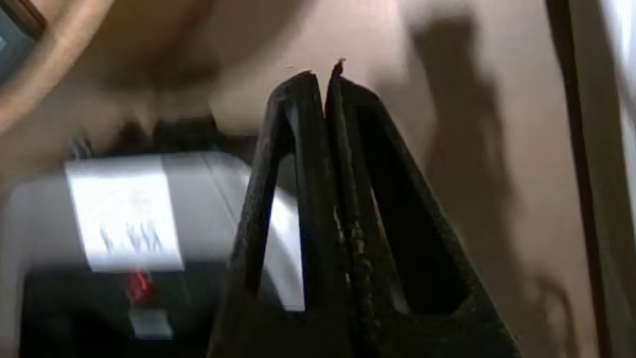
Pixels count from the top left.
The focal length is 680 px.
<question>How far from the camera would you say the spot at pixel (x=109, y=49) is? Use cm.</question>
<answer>Roughly 30 cm.</answer>
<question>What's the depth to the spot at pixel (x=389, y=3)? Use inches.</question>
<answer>Roughly 32 in.</answer>
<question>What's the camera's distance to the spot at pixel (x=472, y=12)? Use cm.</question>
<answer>Roughly 81 cm.</answer>
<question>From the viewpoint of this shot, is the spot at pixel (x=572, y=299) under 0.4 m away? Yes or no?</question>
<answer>No.</answer>
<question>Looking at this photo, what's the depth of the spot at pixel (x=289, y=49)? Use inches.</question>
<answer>Roughly 32 in.</answer>
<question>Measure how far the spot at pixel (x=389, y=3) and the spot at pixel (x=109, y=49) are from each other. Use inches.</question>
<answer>Roughly 22 in.</answer>
